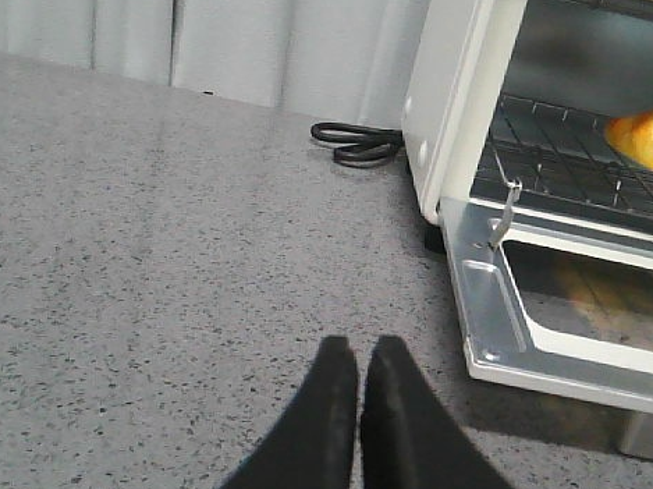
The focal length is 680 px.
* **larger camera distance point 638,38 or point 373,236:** point 638,38
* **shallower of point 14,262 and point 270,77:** point 14,262
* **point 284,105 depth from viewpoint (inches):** 26
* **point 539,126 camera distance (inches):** 23
